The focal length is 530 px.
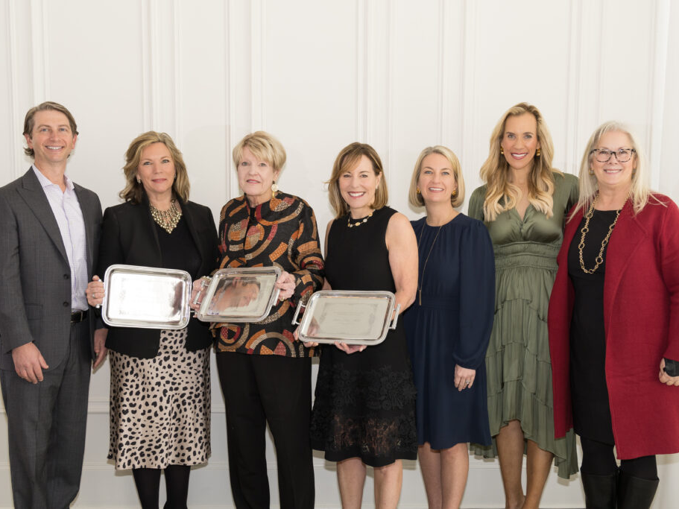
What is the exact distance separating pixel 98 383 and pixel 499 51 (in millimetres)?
3378

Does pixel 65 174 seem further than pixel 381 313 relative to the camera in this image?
Yes

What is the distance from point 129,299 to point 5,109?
1.73 meters

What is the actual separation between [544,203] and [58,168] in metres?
2.47

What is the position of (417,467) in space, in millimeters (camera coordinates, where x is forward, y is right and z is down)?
(3497, 512, 1405)

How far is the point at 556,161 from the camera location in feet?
11.4

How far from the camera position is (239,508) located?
266 cm

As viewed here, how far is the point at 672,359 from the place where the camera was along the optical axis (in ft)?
7.38

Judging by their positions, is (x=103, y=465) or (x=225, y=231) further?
(x=103, y=465)

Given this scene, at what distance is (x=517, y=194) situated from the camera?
2.75 metres

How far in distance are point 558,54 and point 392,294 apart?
7.24ft

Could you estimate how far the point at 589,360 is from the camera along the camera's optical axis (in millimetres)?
2431

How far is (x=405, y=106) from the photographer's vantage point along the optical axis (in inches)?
136

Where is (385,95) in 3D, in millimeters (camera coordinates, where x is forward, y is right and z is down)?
(3431, 299, -1027)

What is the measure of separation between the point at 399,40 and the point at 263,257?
180 cm

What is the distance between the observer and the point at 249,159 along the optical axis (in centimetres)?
259

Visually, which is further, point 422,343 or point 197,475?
point 197,475

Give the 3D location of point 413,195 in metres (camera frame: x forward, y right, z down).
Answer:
(2.72, 0.38, -0.30)

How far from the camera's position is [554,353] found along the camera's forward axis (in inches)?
99.8

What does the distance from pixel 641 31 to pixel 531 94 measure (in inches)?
32.5

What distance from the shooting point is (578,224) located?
2.53m
